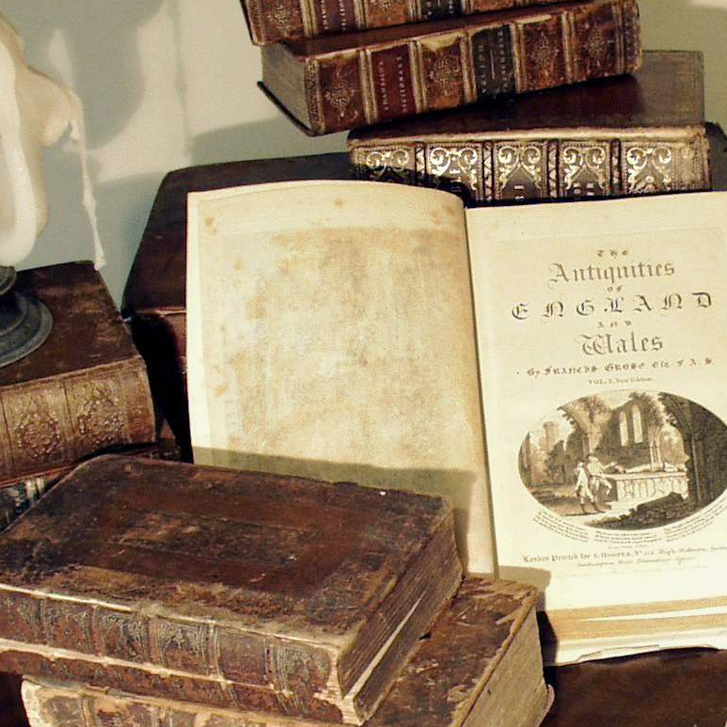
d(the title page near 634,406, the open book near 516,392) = 0.06 m
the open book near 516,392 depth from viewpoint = 1.26 m
